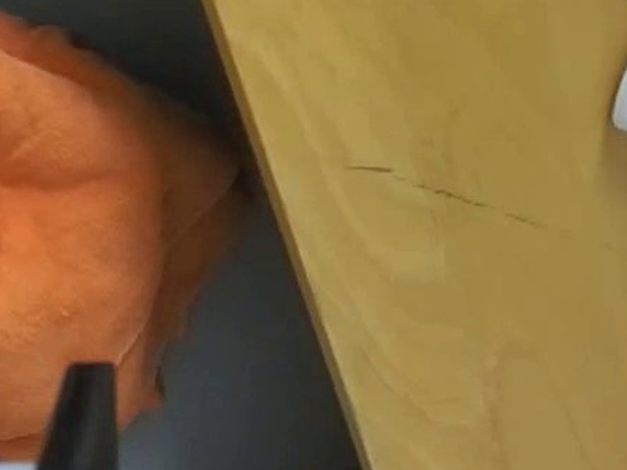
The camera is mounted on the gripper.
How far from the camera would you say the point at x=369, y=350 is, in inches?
The distance from the camera to the point at x=369, y=350 is 21 in.

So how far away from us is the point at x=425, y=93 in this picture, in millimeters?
The point at x=425, y=93 lies at roughly 488 mm from the camera.

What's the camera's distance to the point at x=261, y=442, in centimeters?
Along the camera's viewing axis, the point at x=261, y=442 is 81 cm out.

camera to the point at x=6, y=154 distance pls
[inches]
In camera coordinates, the point at x=6, y=154 has a depth of 21 in.

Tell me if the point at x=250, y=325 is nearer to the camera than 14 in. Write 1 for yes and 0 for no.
0

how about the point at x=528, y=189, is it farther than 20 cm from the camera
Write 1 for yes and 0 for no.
1

